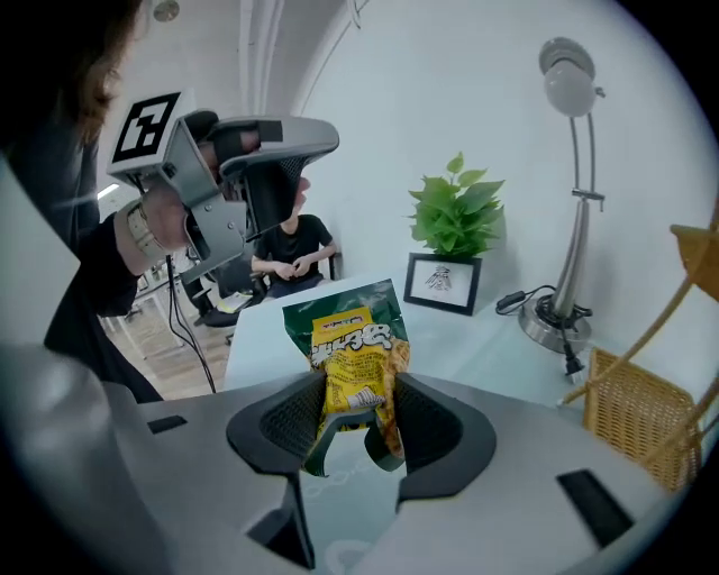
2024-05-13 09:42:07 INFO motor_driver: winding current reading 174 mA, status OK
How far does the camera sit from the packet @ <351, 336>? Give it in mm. 111 millimetres or so.
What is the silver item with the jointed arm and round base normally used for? It is a desk lamp, used to light up a work area.
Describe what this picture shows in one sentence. A gripper holds a green and yellow snack packet over a white table with a plant, a framed picture, a lamp and a wicker basket, while a second gripper is held up at the left and a person sits in the background.
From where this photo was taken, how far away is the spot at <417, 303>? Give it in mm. Close to 364 millimetres.
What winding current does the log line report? 174 mA
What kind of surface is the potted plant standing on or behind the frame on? A pale white table
